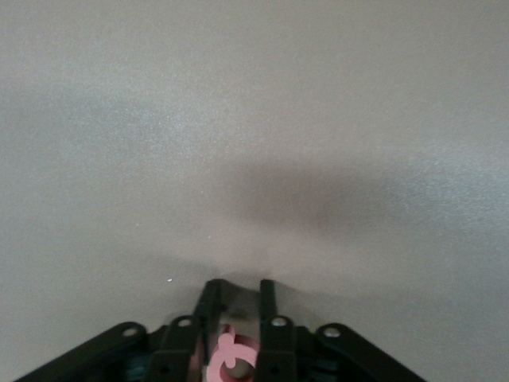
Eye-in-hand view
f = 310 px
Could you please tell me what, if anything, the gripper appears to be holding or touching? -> The gripper appears to have a small pink curved piece between its jaws.
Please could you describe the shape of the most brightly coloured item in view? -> It is rounded and ring-like, with a small tab sticking out at the top.
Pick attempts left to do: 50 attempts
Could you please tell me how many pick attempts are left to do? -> There are 50 attempts left to do.
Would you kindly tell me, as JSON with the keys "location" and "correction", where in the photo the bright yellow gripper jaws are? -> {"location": "bottom of the photo", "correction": "The gripper jaws are black, not bright yellow."}
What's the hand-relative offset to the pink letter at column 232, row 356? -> Left: 2 millimetres; down: 19 millimetres; back: 12 millimetres.
